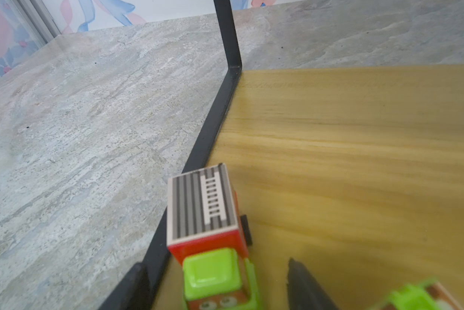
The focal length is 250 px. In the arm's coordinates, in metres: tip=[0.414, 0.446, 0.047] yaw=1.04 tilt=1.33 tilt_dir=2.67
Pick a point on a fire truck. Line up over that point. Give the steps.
Fire truck: pixel (203, 208)
Where the gripper would land: (214, 276)
Error right in the image ≈ 0.005 m, after correcting for the viewing angle (in raw pixels, the point is left of the landing spot)
Error up in the image ≈ 0.007 m
Image right, in the arm's axes = (cos(yaw), sin(yaw)) = (cos(1.04), sin(1.04)) = (0.506, 0.862)
Image up, in the arm's axes = (-sin(yaw), cos(yaw)) = (-0.862, 0.506)
Move = error right × image right + error up × image up = 0.005 × (0.506, 0.862) + 0.007 × (-0.862, 0.506) = (-0.004, 0.008) m
New position = tip + move = (0.414, 0.446) + (-0.004, 0.008) = (0.410, 0.454) m
Length of the move = √((-0.004)² + 0.008²) = 0.009 m
Lined up before moving (within 0.02 m)? 0.009 < 0.02, so yes
